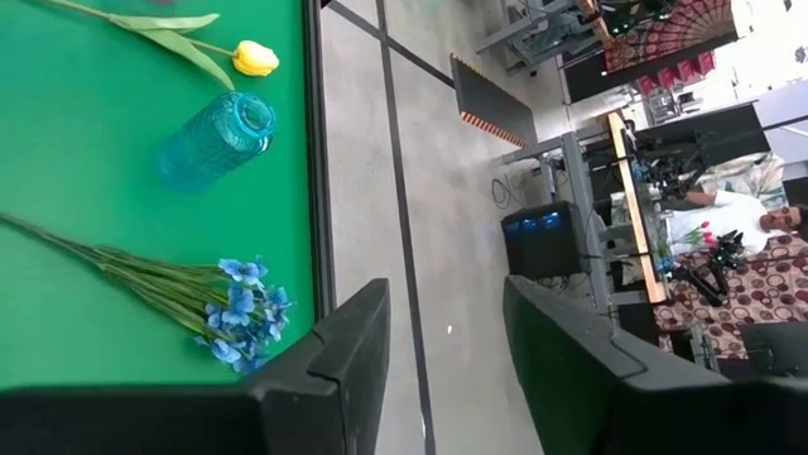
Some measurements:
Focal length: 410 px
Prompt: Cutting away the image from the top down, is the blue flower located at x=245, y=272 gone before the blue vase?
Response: no

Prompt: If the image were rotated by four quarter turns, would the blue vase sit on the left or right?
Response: left

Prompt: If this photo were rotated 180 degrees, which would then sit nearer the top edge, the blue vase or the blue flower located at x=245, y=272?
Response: the blue flower

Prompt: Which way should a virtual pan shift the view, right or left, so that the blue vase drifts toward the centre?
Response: left

